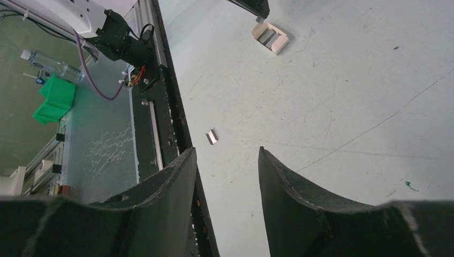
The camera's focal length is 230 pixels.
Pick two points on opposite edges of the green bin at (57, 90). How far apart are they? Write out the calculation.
True size ≈ 18.5 cm
Edge pixels: (42, 123), (64, 81)
Size in pixels = √((64 − 42)² + (123 − 81)²) = 47 px
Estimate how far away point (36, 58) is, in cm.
77.3
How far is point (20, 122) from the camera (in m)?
1.385
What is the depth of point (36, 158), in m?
0.848
